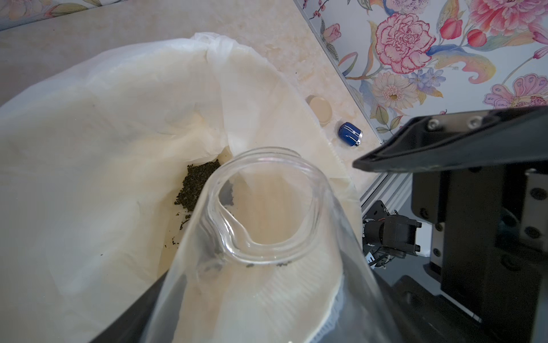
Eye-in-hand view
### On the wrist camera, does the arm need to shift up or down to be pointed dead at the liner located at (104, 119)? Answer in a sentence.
Pointing the TCP at the liner located at (104, 119) means moving it in the image up.

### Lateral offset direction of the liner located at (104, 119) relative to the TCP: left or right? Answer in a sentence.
Aligning the TCP with the liner located at (104, 119) requires a shift to the left.

